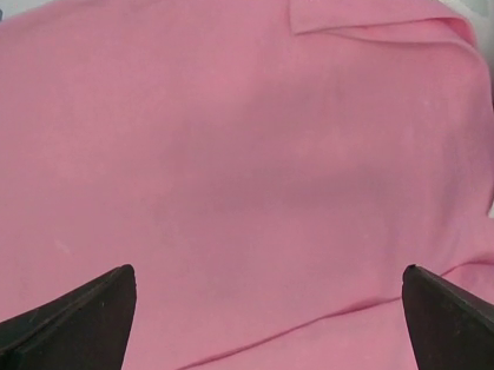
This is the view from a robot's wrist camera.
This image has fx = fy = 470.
**Question:** How far is the pink t-shirt at x=254, y=120 from my fingertips?
Options: 22.8 cm | 5.9 cm | 11.6 cm | 3.0 cm
**Answer:** 11.6 cm

